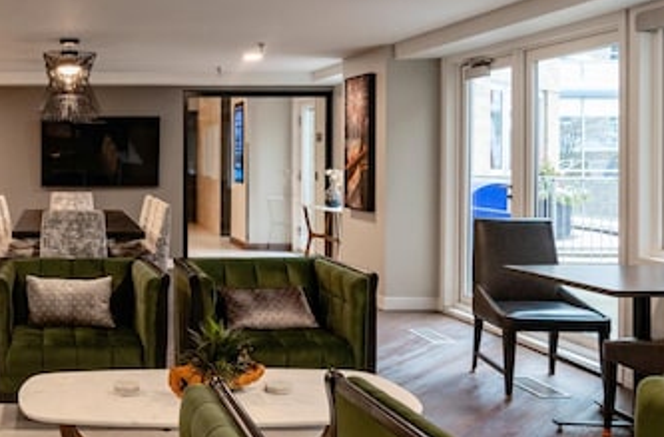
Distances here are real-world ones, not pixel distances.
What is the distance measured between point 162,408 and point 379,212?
516cm

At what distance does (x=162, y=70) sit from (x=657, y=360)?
670cm

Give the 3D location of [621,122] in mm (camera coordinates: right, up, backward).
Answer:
(1674, 557, -5859)

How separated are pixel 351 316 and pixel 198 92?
281 inches

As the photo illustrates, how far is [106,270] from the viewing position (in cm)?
488

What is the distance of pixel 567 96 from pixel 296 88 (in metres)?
5.04

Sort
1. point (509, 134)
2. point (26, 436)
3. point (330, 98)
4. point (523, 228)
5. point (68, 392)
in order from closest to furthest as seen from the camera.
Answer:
point (68, 392)
point (26, 436)
point (523, 228)
point (509, 134)
point (330, 98)

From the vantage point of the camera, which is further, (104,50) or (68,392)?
(104,50)

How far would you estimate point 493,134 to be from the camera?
7.54 metres

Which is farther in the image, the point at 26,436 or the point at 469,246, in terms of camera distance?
the point at 469,246

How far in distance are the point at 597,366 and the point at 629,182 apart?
3.75 feet

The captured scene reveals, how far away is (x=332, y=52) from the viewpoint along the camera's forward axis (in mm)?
8512

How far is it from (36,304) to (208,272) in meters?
0.90

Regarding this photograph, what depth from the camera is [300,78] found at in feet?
34.9

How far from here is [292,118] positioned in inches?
549

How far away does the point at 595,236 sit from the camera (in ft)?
20.5

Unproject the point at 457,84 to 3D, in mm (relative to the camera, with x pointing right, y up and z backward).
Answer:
(1009, 1086, -8010)

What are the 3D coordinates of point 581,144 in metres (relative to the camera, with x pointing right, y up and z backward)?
(1.58, 0.47, -6.39)

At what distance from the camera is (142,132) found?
11.2m

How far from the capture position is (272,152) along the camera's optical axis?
1398 centimetres

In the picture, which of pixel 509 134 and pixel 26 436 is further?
pixel 509 134

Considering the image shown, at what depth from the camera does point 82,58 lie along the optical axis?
7.35 meters

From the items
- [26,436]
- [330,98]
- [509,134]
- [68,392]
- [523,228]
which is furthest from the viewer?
[330,98]
